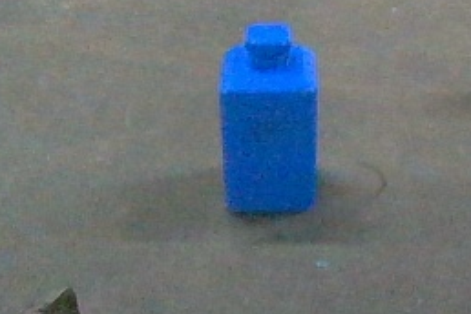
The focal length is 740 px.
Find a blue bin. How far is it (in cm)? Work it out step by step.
Pixel: (267, 72)
Opposite edges: (269, 24), (269, 212)
Span in the image = 212 − 24 = 188 px
Physical span ≈ 9.6 cm
Distance from the camera = focal length × physical span ÷ span in the image = 740 × 9.6 ÷ 188 = 37.8 cm
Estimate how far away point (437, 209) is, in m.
0.391
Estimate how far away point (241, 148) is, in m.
0.364
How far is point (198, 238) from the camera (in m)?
0.366
